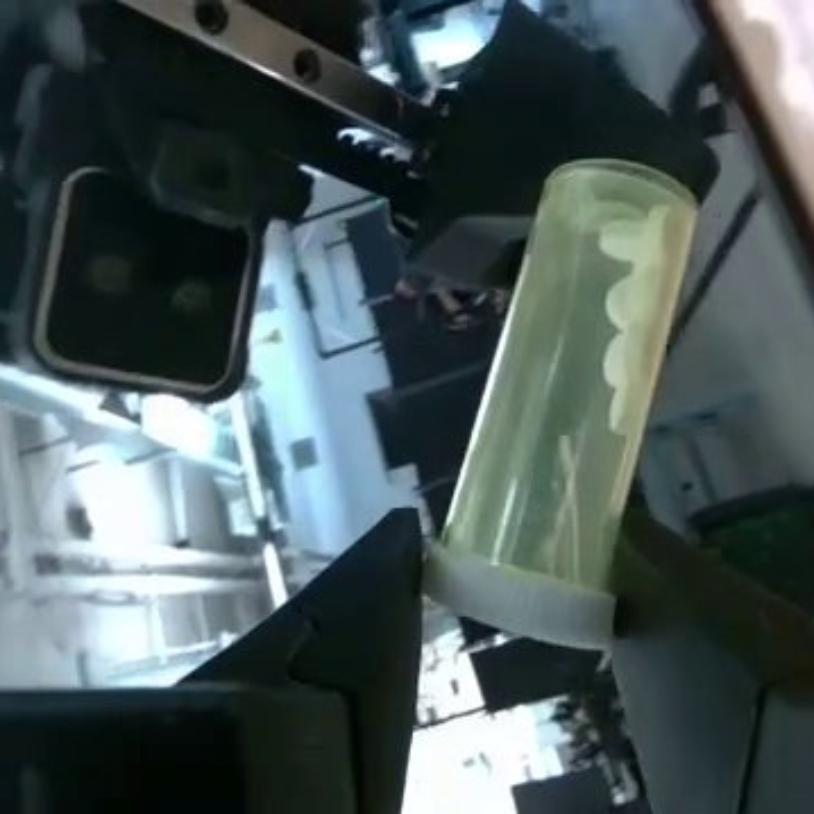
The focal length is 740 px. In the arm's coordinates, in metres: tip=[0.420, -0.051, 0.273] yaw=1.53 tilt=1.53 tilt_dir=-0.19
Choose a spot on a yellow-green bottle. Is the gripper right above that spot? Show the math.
Yellow-green bottle: at (579, 375)
Going straight down, the gripper lands: right of the image
Error right in the image: about -0.023 m
Error up in the image: about 0.008 m
Image right, in the arm's axes = (cos(yaw), sin(yaw)) = (cos(1.53), sin(1.53)) = (0.041, 0.999)
Image up, in the arm's axes = (-sin(yaw), cos(yaw)) = (-0.999, 0.041)
Move = error right * image right + error up * image up = -0.023 * (0.041, 0.999) + 0.008 * (-0.999, 0.041) = (-0.009, -0.023) m
Goal = tip + move = (0.420, -0.051) + (-0.009, -0.023) = (0.411, -0.074) m
Length of the move = sqrt((-0.009)^2 + (-0.023)^2) = 0.025 m
Lined up (within 0.02 m)? 0.025 >= 0.02, so no
